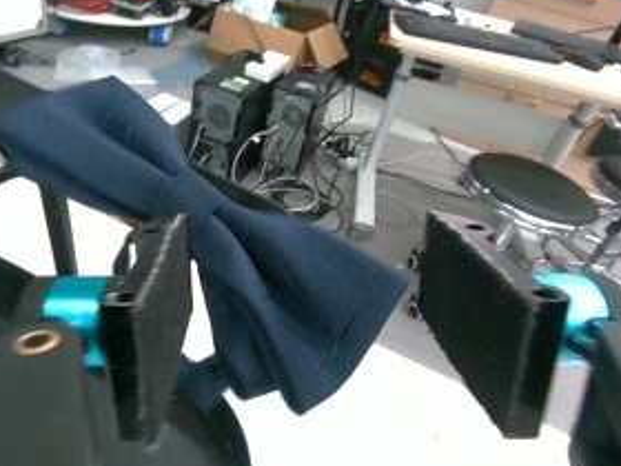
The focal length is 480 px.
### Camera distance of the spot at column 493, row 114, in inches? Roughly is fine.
Approximately 68 inches.

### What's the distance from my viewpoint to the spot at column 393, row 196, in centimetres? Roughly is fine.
Approximately 190 centimetres.

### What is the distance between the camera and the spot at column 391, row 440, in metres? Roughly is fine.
Approximately 0.32 metres.

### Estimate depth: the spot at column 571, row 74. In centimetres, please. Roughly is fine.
Approximately 128 centimetres.

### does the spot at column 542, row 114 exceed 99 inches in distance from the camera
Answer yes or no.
No.

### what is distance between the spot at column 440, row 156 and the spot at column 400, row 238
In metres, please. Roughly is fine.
Approximately 0.79 metres.

